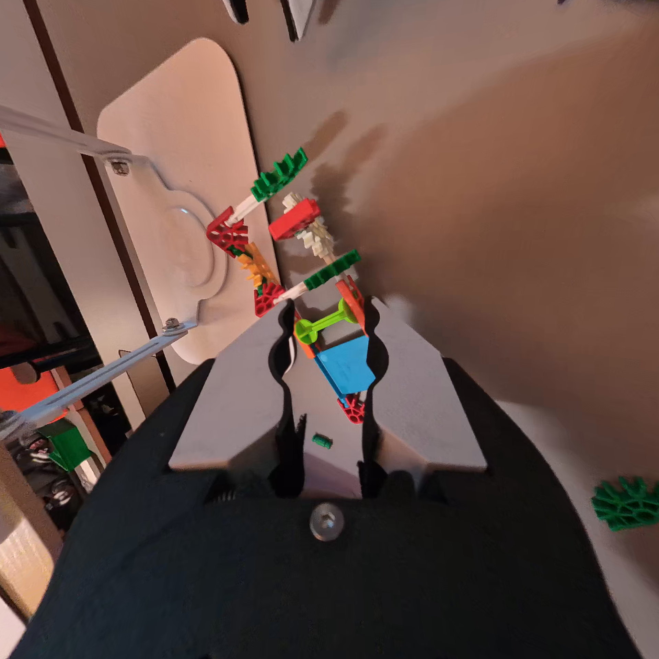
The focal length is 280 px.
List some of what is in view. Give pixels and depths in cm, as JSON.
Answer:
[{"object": "matte table", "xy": [499, 215], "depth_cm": 12.8}, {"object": "tiny green peg", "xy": [321, 441], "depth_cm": 23.7}, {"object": "green spiky connector", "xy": [627, 505], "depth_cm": 14.1}, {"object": "toy model", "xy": [339, 357], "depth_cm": 19.4}]

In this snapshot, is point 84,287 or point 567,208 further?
point 84,287

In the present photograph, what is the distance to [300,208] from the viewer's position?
113mm

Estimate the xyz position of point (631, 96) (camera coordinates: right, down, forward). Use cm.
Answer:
(10.8, -8.3, 9.8)

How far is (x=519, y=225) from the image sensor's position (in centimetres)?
12.6

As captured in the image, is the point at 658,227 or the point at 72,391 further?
the point at 72,391

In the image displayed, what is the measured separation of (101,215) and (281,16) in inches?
10.08

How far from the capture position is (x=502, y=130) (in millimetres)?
118

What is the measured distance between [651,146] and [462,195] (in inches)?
2.44

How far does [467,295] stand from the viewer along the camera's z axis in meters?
0.147

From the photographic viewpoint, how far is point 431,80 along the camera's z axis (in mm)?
123

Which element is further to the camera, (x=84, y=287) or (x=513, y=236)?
(x=84, y=287)

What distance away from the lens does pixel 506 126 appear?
0.383 ft

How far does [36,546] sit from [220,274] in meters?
0.177

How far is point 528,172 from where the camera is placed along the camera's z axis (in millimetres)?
119

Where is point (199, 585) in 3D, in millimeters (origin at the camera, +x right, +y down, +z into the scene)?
(-20, 39, 42)

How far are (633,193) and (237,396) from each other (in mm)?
162

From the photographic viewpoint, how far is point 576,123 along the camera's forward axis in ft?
0.351
